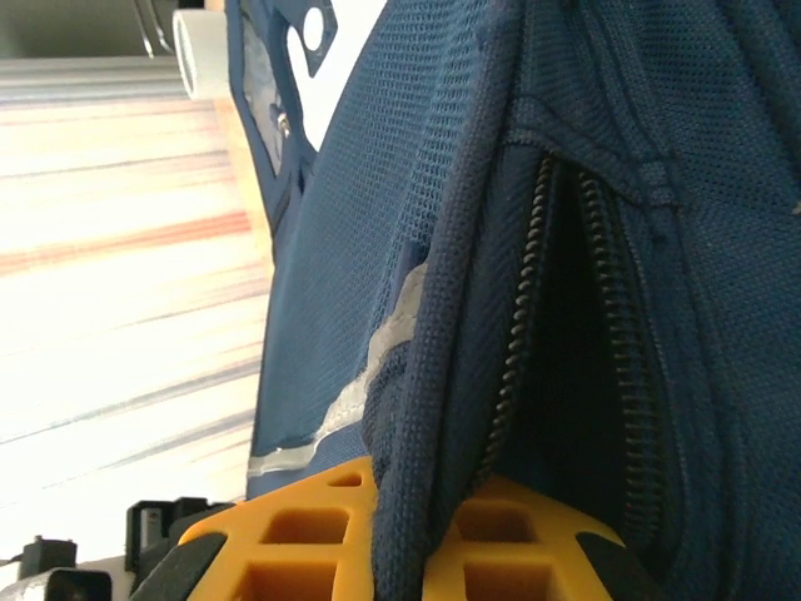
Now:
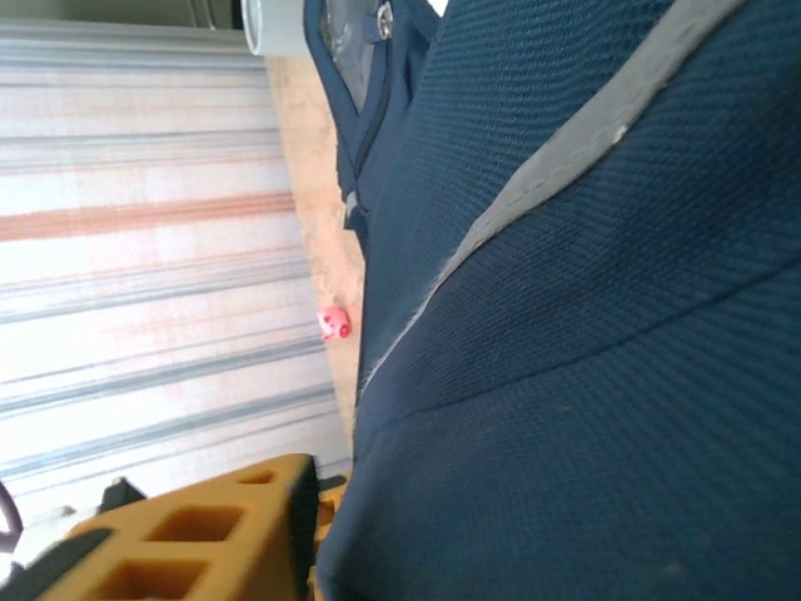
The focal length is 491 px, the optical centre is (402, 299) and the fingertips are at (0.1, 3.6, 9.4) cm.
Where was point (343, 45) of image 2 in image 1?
[262, 107]
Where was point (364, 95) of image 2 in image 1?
[279, 166]
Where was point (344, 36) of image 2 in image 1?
[262, 100]
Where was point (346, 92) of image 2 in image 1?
[265, 152]
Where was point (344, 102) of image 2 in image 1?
[264, 161]
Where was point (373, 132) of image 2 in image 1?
[284, 204]
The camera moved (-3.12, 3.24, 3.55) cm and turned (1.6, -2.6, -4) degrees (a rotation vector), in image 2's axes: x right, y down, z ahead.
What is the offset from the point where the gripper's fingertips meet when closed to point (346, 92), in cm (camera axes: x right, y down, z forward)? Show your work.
In image 1: (265, 152)
Lens distortion: small
With the camera's turn undone = (265, 152) rotated by (-1.6, 2.6, 4) degrees = (300, 160)
Parallax in y = 160 - 92 = 68 px
Pixels from centre = 160 - 299 = -139 px
Depth = (focal length * move down - pixels from centre * move ahead) / parallax = (491 * 3.24 - (-139) * 3.55) / 68 = (1590.84 - (-493.45)) / 68 = 2084.29 / 68 = 30.7 cm
Right of the camera = (x - centre x) * depth / focal length = (346 - 402) * 30.7 / 491 = -3.5 cm
Down from the camera = (y - centre y) * depth / focal length = (92 - 299) * 30.7 / 491 = -12.9 cm
From the fingertips = (right, down, depth) - fingertips = (-3.5, -12.9, 30.7) - (0.1, 3.6, 9.4) = (-3.6, -16.5, 21.3) cm
Would the fingertips close on that exact spot? no
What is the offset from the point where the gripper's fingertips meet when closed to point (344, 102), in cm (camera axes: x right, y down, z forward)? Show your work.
In image 1: (264, 161)
Lens distortion: small
With the camera's turn undone = (264, 161) rotated by (-1.6, 2.6, 4) degrees = (298, 169)
Parallax in y = 169 - 102 = 67 px
Pixels from centre = 169 - 299 = -130 px
Depth = (focal length * move down - pixels from centre * move ahead) / parallax = (491 * 3.24 - (-130) * 3.55) / 67 = (1590.84 - (-461.5)) / 67 = 2052.34 / 67 = 30.6 cm
Right of the camera = (x - centre x) * depth / focal length = (344 - 402) * 30.6 / 491 = -3.6 cm
Down from the camera = (y - centre y) * depth / focal length = (102 - 299) * 30.6 / 491 = -12.3 cm
From the fingertips = (right, down, depth) - fingertips = (-3.6, -12.3, 30.6) - (0.1, 3.6, 9.4) = (-3.7, -15.9, 21.2) cm
Would the fingertips close on that exact spot? no
